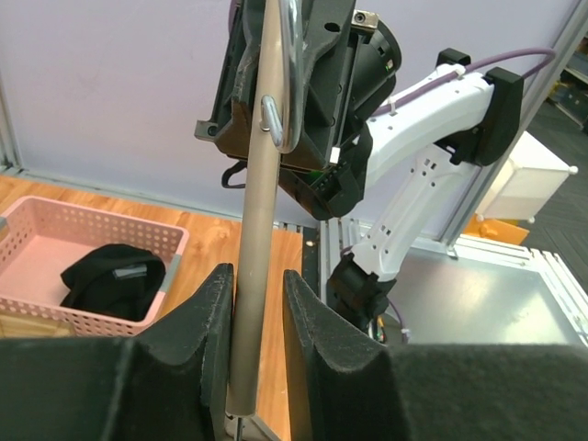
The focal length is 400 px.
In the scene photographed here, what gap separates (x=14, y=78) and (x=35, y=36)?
110mm

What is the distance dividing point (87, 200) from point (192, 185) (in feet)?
0.743

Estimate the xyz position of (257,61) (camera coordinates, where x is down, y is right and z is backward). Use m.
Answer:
(-0.056, -0.013, -0.139)

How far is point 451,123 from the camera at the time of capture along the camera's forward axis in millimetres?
419

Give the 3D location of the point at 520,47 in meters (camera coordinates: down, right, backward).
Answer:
(-0.296, 0.385, -0.705)

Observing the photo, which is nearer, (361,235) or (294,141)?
(294,141)

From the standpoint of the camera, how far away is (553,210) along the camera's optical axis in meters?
2.997

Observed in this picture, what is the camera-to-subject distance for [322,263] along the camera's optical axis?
2.625 feet

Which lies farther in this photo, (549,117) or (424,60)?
(549,117)

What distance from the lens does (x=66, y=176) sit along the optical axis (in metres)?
0.895

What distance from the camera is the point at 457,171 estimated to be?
19.43 inches

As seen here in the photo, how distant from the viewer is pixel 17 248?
24.86 inches

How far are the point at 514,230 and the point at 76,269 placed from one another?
2077mm

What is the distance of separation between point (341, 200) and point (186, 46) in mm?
543

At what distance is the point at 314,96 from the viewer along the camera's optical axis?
0.193m

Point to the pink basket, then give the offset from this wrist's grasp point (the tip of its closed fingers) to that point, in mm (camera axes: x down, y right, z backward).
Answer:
(51, 230), offset (-3, -421, -526)

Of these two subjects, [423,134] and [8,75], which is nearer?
[423,134]

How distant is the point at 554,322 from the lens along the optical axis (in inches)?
31.86
